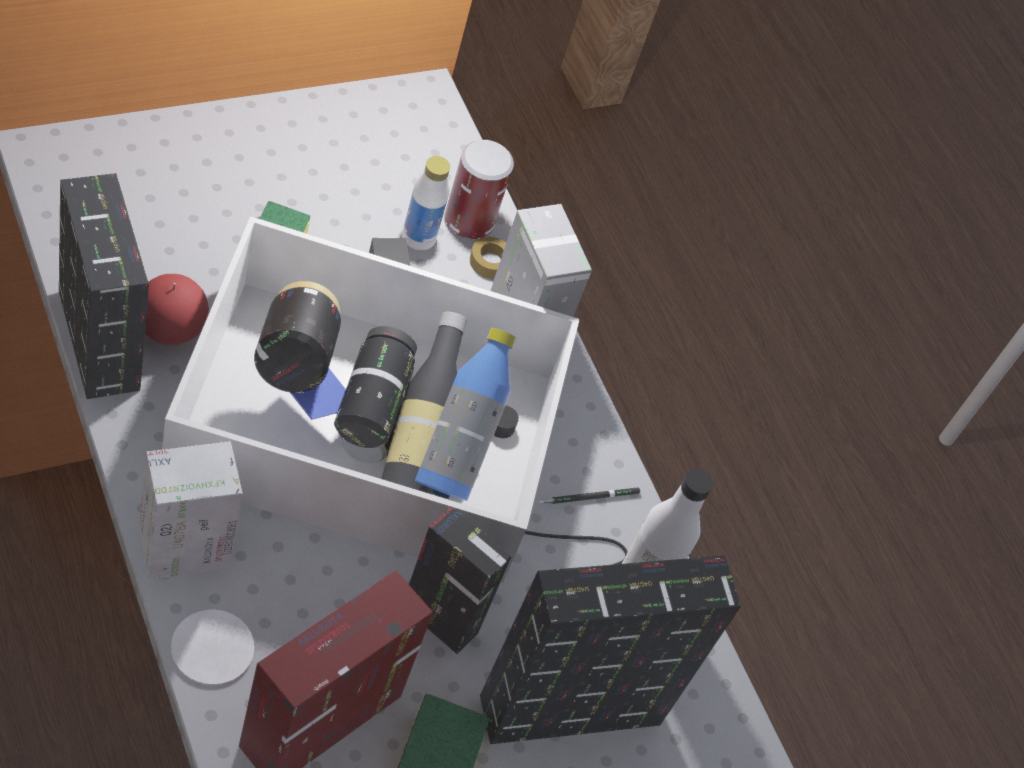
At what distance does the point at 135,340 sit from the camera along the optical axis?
76.17 inches

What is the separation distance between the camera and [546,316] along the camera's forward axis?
2061mm

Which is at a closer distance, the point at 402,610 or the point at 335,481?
the point at 402,610

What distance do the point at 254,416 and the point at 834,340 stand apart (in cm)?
164.4

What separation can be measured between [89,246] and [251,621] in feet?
1.424

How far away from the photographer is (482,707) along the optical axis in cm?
188.2

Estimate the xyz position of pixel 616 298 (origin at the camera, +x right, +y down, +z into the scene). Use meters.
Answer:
(0.197, -0.161, 3.332)

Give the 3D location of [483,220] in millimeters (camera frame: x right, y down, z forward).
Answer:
(-36, -206, 2225)

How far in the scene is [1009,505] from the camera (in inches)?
127.95

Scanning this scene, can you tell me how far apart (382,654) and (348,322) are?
55.4cm

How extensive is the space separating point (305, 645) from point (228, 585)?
26.2 centimetres

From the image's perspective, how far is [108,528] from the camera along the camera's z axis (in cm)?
282.7

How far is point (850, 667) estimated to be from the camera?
297.7 centimetres

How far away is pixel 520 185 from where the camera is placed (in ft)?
11.302

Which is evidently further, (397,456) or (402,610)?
(397,456)

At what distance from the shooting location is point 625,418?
10.417ft

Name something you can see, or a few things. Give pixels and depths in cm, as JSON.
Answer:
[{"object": "cap", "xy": [507, 423], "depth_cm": 207.3}, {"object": "can", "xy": [478, 189], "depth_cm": 217.5}]
